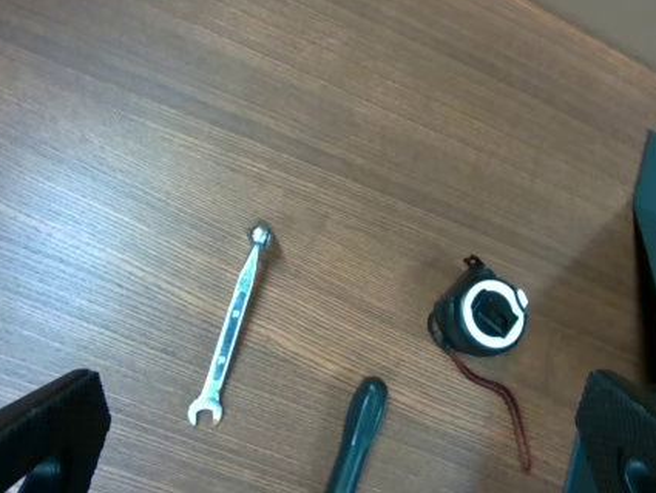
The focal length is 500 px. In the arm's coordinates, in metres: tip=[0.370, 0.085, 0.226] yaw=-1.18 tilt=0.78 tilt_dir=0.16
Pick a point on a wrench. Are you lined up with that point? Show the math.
Wrench: at (261, 237)
Going straight down, the gripper lands at: (258, 376)
Gap right in the picture ~ -0.003 m
Gap up in the picture ~ 0.089 m
Picture right, in the arm's axes = (cos(yaw), sin(yaw)) = (cos(-1.18), sin(-1.18)) = (0.381, -0.925)
Picture up, in the arm's axes = (-sin(yaw), cos(yaw)) = (0.925, 0.381)
Move = gap right * picture right + gap up * picture up = -0.003 * (0.381, -0.925) + 0.089 * (0.925, 0.381) = (0.081, 0.037) m
Target = tip + move = (0.370, 0.085) + (0.081, 0.037) = (0.451, 0.122) m
Distance to move = sqrt(0.081**2 + 0.037**2) = 0.089 m
Lined up (within 0.02 m)? 0.089 >= 0.02, so no
